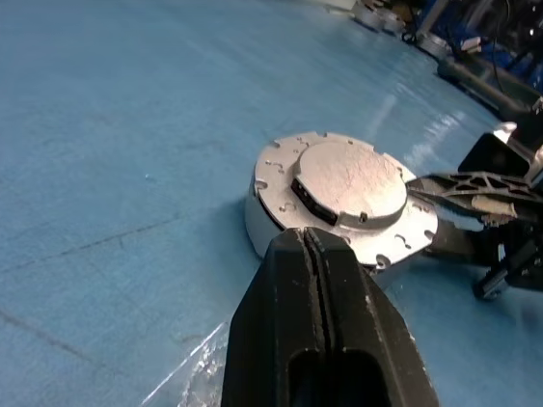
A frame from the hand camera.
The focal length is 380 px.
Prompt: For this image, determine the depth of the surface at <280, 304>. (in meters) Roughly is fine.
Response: Maybe 0.06m.

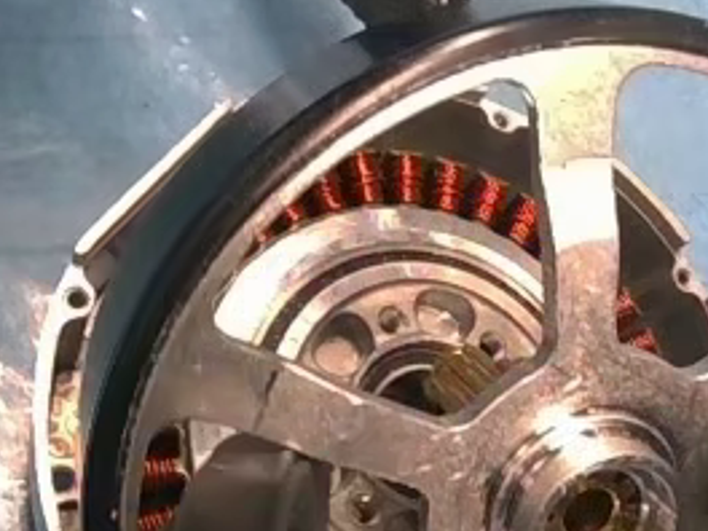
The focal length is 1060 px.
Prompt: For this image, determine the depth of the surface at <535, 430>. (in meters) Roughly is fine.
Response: Maybe 0.09m.

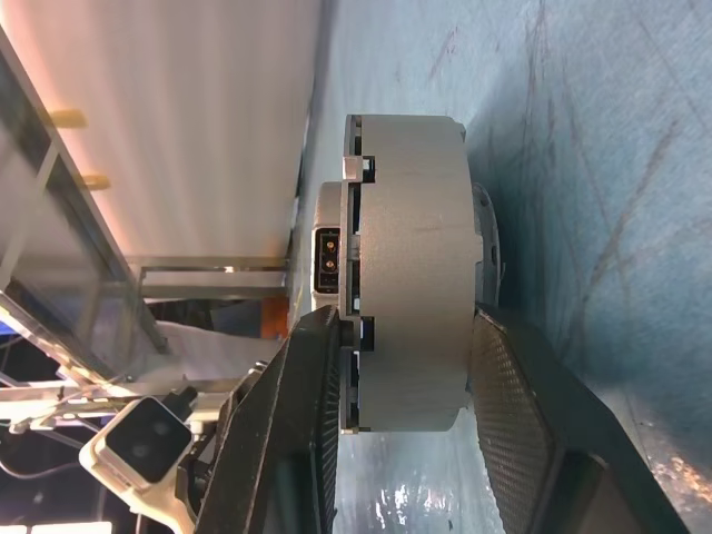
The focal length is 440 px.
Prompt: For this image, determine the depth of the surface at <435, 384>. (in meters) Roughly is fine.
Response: Maybe 0.10m.

